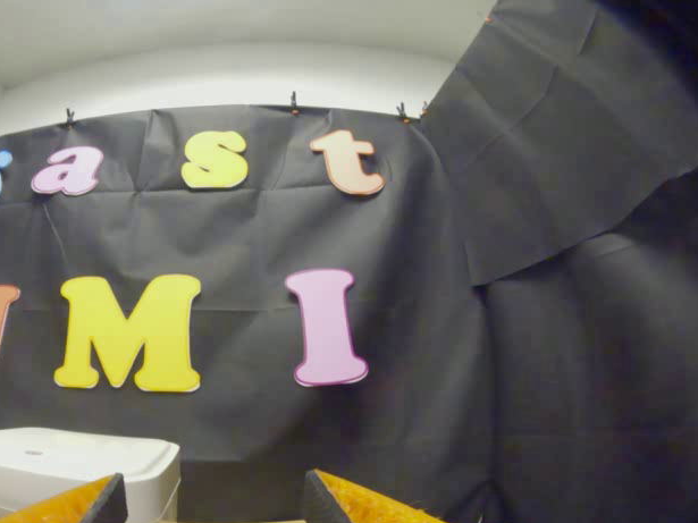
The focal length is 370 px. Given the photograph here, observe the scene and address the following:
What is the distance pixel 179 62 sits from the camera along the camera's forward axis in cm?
184.8

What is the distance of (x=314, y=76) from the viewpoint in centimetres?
198.1

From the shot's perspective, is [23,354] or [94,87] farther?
[94,87]

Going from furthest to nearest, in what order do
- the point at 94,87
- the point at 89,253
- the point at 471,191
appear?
the point at 94,87, the point at 471,191, the point at 89,253

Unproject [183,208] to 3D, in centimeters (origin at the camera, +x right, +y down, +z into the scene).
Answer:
(-42.3, -17.3, 87.4)

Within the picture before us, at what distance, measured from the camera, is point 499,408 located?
782mm

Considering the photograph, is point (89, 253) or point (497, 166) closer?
point (89, 253)

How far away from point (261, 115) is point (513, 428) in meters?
1.259

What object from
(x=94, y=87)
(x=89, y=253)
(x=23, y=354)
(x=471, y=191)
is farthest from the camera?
(x=94, y=87)

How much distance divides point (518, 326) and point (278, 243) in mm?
626

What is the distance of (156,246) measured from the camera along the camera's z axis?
31.29 inches

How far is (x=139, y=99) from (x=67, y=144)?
96.9cm

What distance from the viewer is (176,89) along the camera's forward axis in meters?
1.698

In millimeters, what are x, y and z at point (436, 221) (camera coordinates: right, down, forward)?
(249, -129, 990)

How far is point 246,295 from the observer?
80.2 cm

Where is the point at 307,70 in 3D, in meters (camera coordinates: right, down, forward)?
(-0.133, -1.375, 2.004)

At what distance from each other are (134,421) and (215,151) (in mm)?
881

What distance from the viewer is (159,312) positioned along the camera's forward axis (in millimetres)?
711

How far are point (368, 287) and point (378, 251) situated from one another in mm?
112

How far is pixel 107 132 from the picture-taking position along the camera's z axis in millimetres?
947

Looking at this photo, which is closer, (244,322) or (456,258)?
(244,322)

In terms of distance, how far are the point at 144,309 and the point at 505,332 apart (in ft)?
2.790

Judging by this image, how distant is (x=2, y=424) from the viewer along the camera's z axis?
1.463 ft
